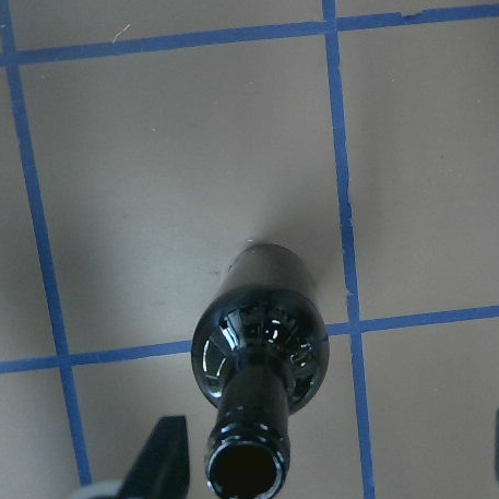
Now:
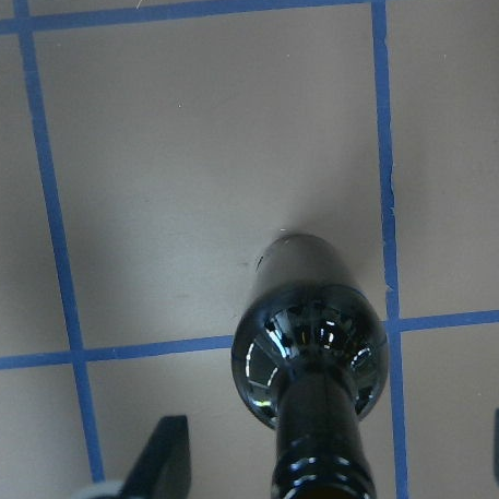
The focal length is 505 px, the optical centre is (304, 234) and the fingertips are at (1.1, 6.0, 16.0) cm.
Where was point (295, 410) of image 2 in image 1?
[235, 391]
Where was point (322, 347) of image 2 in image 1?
[266, 341]
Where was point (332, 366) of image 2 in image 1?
[273, 358]
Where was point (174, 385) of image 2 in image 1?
[153, 387]
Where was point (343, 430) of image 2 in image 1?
[271, 406]
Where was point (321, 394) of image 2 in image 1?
[259, 379]
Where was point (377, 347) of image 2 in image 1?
[317, 343]
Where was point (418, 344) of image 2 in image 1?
[378, 344]
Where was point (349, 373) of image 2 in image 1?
[288, 364]
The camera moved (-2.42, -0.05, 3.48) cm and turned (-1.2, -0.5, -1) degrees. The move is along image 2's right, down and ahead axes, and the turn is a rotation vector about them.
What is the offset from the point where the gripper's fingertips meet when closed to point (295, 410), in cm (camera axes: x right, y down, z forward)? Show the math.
Same point in image 1: (235, 391)
Lens distortion: small
Corrected for the turn = (235, 391) rotated by (1.2, 0.5, 1) degrees = (237, 378)
Shift in x = 237 - 295 = -58 px
Pixels from centre = 237 - 304 = -67 px
Depth = (focal length * move right - pixels from centre * move ahead) / shift = (505 * (-2.42) - (-67) * 3.48) / (-58) = (-1222.1 - (-233.16)) / (-58) = -988.94 / (-58) = 17.1 cm
Right of the camera = (x - centre x) * depth / focal length = (295 - 304) * 17.1 / 505 = -0.3 cm
Down from the camera = (y - centre y) * depth / focal length = (410 - 234) * 17.1 / 505 = 6.0 cm
Offset = (right, down, depth) - fingertips = (-0.3, 6.0, 17.1) - (1.1, 6.0, 16.0) = (-1.4, 0.0, 1.1) cm
Between the fingers? maybe
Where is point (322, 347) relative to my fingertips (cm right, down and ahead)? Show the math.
Same point in image 1: (266, 341)
Lens distortion: small
Corrected for the turn = (266, 341) rotated by (1.2, 0.5, 1) degrees = (269, 329)
Shift in x = 269 - 322 = -53 px
Pixels from centre = 269 - 304 = -35 px
Depth = (focal length * move right - pixels from centre * move ahead) / shift = (505 * (-2.42) - (-35) * 3.48) / (-53) = (-1222.1 - (-121.8)) / (-53) = -1100.3 / (-53) = 20.8 cm
Right of the camera = (x - centre x) * depth / focal length = (322 - 304) * 20.8 / 505 = 0.7 cm
Down from the camera = (y - centre y) * depth / focal length = (347 - 234) * 20.8 / 505 = 4.7 cm
Offset = (right, down, depth) - fingertips = (0.7, 4.7, 20.8) - (1.1, 6.0, 16.0) = (-0.4, -1.3, 4.8) cm
Between the fingers? no
